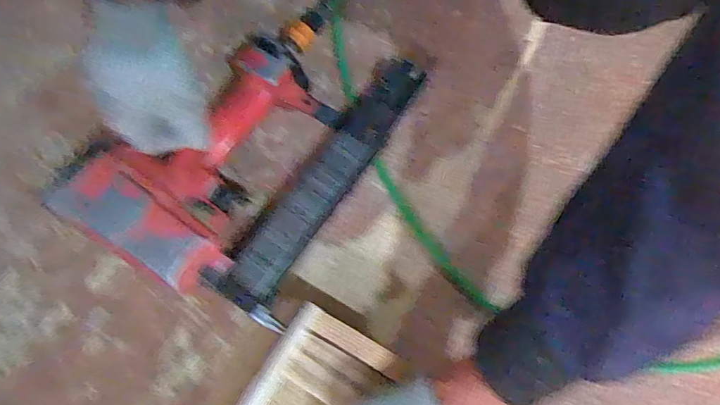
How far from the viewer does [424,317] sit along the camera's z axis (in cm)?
43.2

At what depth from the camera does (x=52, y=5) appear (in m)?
0.567

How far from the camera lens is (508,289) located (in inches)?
16.72

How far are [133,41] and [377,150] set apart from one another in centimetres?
24.9

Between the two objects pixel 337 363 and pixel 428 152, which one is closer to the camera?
pixel 337 363

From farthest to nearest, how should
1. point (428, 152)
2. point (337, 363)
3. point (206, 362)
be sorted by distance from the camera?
point (428, 152) > point (206, 362) > point (337, 363)

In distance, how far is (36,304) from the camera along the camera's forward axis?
0.474 metres

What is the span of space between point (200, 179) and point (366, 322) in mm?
211

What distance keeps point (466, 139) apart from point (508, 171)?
5.5 cm

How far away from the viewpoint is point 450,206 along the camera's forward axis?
0.464 metres

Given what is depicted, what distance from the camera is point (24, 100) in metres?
0.516

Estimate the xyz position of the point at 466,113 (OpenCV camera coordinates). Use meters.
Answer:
(0.118, -0.099, 0.492)

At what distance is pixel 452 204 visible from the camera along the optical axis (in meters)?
0.465

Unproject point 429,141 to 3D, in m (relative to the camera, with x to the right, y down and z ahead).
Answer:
(0.076, -0.066, 0.480)

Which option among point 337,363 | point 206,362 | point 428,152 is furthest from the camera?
point 428,152

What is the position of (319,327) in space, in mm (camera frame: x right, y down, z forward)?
(-33, 105, 387)

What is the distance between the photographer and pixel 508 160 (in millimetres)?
470

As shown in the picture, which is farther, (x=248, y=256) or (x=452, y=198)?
(x=452, y=198)

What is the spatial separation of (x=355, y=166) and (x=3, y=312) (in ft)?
1.237

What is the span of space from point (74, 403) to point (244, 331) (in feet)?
0.551

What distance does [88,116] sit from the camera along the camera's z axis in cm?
66.6

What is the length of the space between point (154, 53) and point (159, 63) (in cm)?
1.2

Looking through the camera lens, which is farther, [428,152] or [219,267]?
[428,152]
